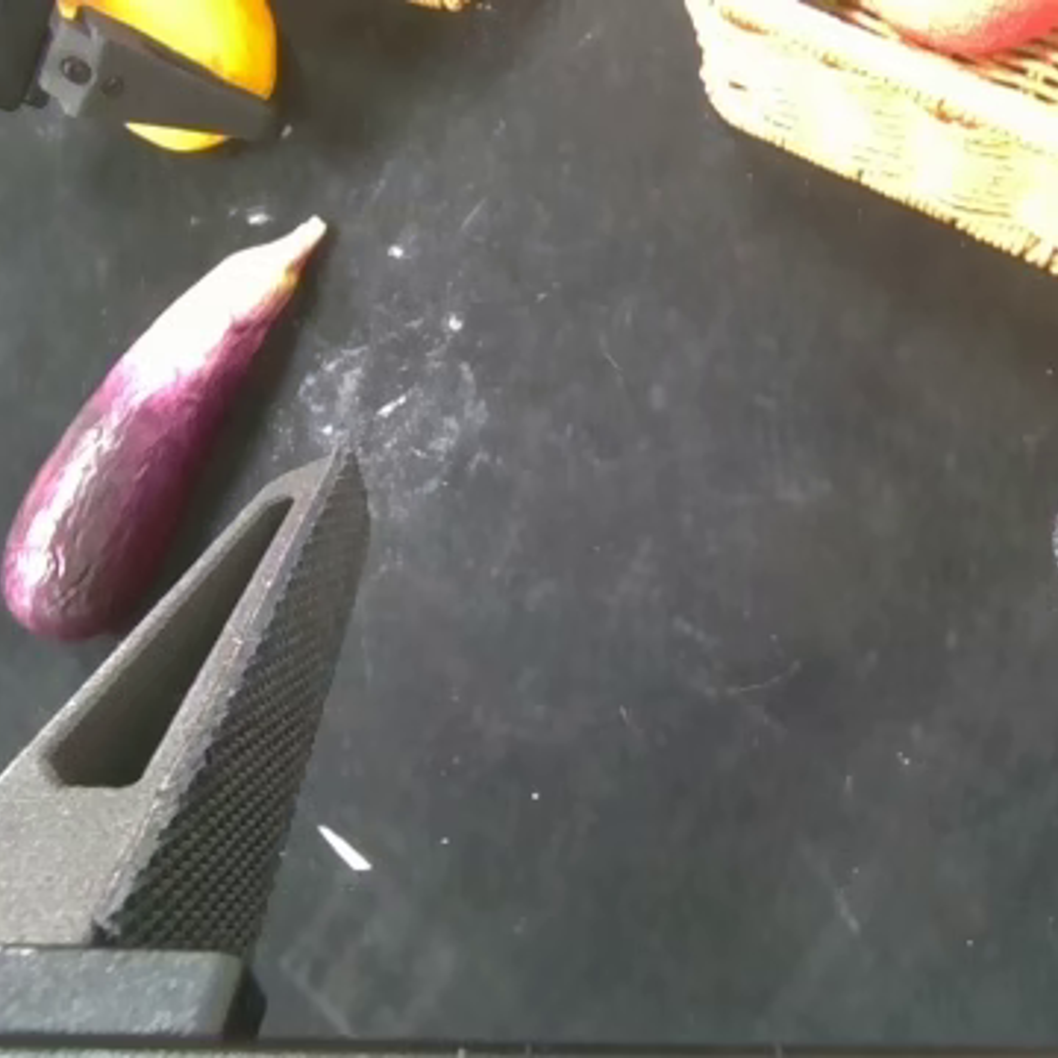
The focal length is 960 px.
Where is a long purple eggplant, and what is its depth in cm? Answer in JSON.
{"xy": [95, 524], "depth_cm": 32.0}
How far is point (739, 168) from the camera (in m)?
0.307
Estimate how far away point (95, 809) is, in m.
0.075
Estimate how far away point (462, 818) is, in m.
0.300
